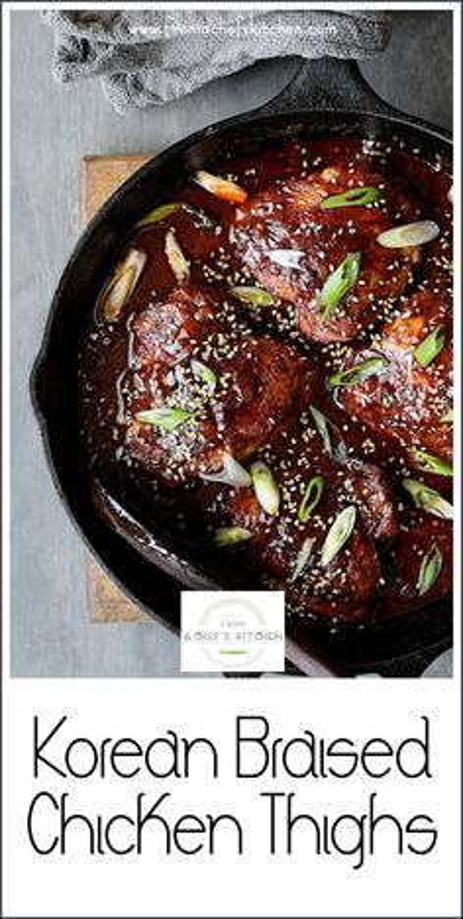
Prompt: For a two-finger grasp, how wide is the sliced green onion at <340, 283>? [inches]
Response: 0.5

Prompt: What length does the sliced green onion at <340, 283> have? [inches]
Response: 1.6

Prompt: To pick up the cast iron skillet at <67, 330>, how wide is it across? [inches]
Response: 11.1

